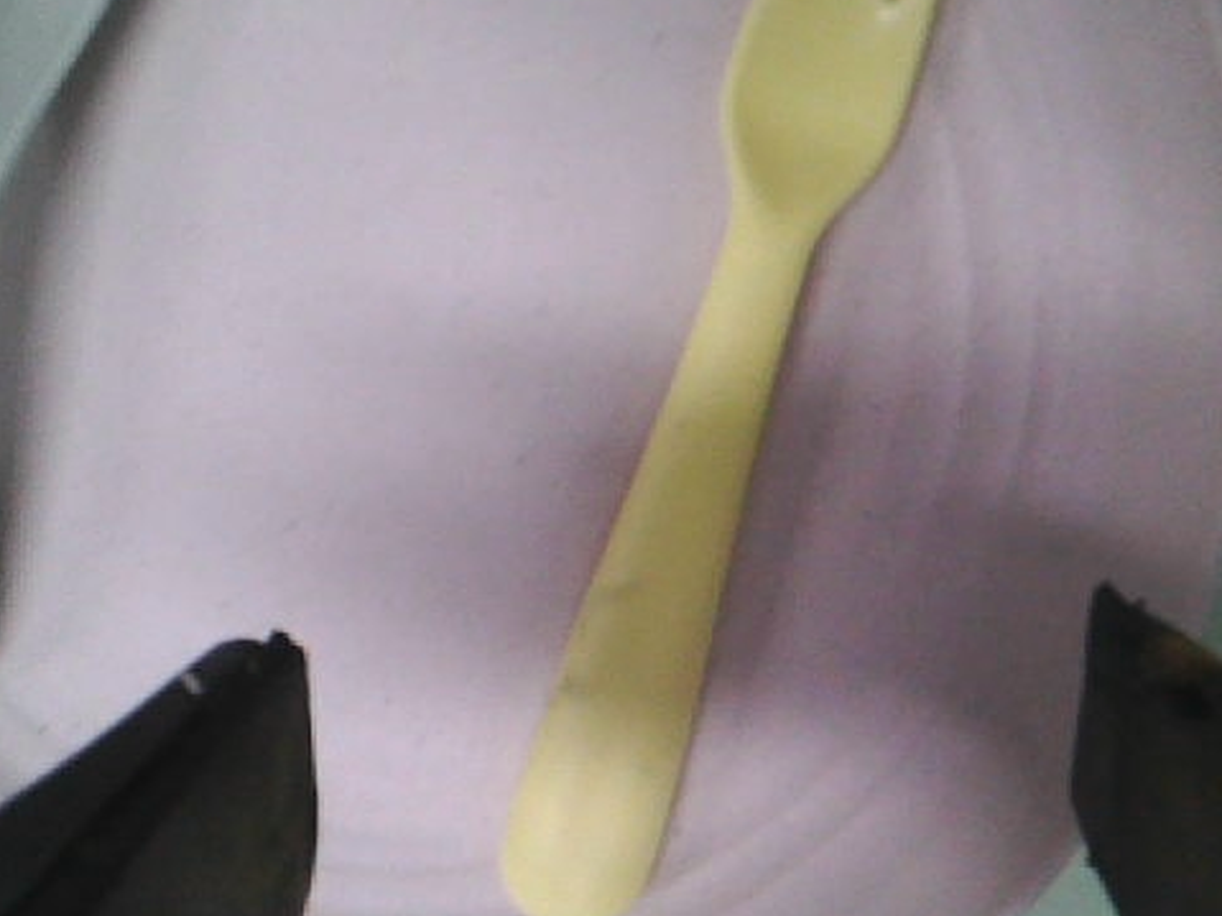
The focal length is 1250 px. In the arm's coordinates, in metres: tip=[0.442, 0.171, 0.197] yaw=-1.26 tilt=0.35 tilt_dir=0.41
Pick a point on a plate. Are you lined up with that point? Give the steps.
Plate: at (350, 266)
Going straight down, the gripper lands at: (706, 592)
Offset right in the image: about -0.052 m
Offset up in the image: about 0.049 m
Image right, in the arm's axes = (cos(yaw), sin(yaw)) = (cos(-1.26), sin(-1.26)) = (0.306, -0.952)
Image up, in the arm's axes = (-sin(yaw), cos(yaw)) = (0.952, 0.306)
Move = offset right * image right + offset up * image up = -0.052 * (0.306, -0.952) + 0.049 * (0.952, 0.306) = (0.031, 0.064) m
New position = tip + move = (0.442, 0.171) + (0.031, 0.064) = (0.473, 0.235) m
Distance to move = sqrt(0.031^2 + 0.064^2) = 0.071 m
Lined up (within 0.02 m)? 0.071 >= 0.02, so no
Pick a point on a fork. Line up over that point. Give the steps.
Fork: at (843, 11)
Going straight down, the gripper lands at: (706, 592)
Offset right in the image: about 0.022 m
Offset up in the image: about 0.083 m
Image right, in the arm's axes = (cos(yaw), sin(yaw)) = (cos(-1.26), sin(-1.26)) = (0.306, -0.952)
Image up, in the arm's axes = (-sin(yaw), cos(yaw)) = (0.952, 0.306)
Move = offset right * image right + offset up * image up = 0.022 * (0.306, -0.952) + 0.083 * (0.952, 0.306) = (0.086, 0.004) m
New position = tip + move = (0.442, 0.171) + (0.086, 0.004) = (0.528, 0.175) m
Distance to move = sqrt(0.086^2 + 0.004^2) = 0.086 m
Lined up before the move (within 0.02 m)? 0.086 >= 0.02, so no
